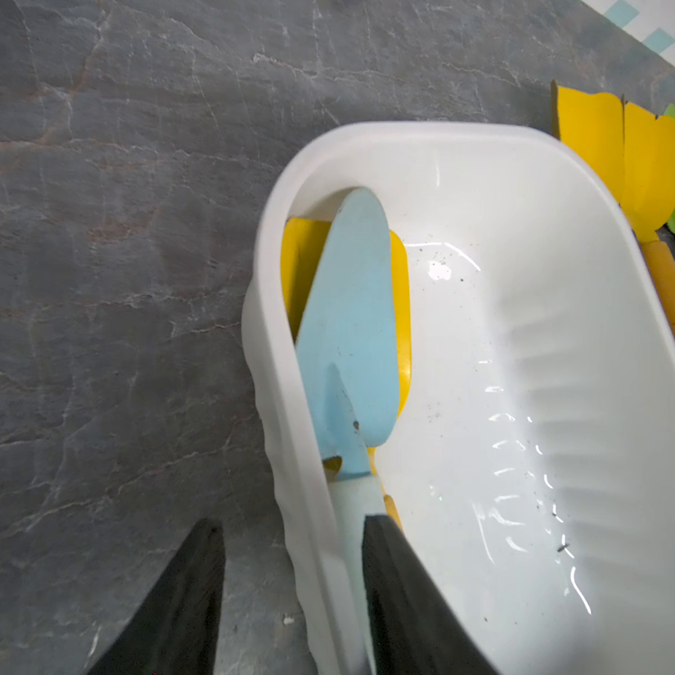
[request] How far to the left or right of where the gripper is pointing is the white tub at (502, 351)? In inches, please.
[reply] Roughly 4.6 in right.
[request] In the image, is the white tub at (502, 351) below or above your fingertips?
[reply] The white tub at (502, 351) appears above the fingertips in the image.
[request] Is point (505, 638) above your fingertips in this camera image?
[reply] No.
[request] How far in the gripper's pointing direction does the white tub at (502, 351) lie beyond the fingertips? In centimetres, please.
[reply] About 11.2 cm.
